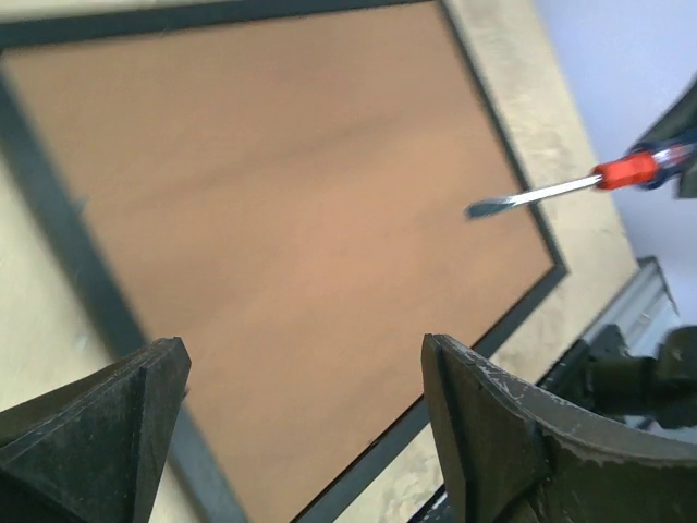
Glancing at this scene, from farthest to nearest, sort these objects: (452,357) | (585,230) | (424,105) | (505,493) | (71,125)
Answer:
(585,230) → (424,105) → (71,125) → (452,357) → (505,493)

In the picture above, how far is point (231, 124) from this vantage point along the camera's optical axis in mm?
318

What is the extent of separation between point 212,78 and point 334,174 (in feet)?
0.36

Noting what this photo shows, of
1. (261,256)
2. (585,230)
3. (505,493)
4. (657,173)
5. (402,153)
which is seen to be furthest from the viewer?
(585,230)

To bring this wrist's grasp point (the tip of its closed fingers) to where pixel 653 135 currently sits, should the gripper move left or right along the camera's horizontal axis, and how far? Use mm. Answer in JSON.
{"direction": "right", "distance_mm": 145}

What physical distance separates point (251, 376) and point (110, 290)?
0.314ft

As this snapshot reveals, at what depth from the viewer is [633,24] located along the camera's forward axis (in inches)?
24.61

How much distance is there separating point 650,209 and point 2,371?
30.78 inches

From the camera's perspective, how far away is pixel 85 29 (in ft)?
0.89

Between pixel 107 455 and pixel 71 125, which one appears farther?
pixel 71 125

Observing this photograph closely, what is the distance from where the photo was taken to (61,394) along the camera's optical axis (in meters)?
0.09

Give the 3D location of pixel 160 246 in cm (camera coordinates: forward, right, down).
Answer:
(26.8, -11.0, -0.9)

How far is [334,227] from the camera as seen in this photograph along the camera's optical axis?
351 mm

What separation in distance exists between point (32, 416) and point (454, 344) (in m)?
0.10

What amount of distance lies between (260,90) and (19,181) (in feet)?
0.56

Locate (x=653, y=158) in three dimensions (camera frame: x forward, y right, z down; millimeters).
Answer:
(189, 121, -41)

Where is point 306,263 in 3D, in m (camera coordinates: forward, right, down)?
(0.327, -0.030, 0.001)

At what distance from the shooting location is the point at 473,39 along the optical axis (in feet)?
1.81

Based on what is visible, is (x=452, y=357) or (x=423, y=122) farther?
(x=423, y=122)

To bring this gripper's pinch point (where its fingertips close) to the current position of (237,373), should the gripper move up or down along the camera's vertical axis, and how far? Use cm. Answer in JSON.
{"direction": "down", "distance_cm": 4.1}

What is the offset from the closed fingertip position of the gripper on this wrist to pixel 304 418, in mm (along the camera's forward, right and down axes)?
(154, -15, 76)

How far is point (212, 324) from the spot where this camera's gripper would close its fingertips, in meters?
0.15

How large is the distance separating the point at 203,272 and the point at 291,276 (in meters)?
0.06

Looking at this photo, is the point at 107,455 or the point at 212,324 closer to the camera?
the point at 107,455

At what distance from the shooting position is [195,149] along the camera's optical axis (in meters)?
0.30

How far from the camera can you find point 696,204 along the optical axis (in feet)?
2.14

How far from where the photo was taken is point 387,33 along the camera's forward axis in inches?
17.47
